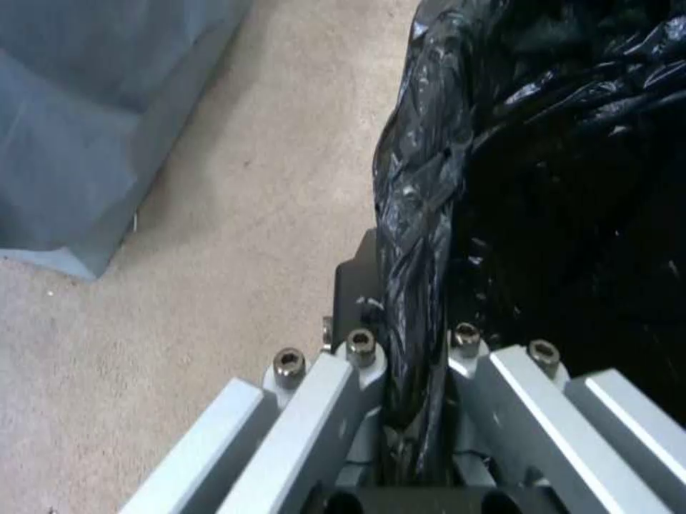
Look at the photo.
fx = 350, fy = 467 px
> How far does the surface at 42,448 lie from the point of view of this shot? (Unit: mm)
Depth: 389 mm.
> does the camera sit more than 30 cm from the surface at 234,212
yes
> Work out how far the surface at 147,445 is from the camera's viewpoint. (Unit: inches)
Its depth is about 15 in.
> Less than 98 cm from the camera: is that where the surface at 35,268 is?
yes
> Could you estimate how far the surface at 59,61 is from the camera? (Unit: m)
0.31 m, roughly.
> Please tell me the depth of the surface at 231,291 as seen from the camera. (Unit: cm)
Approximately 47 cm.
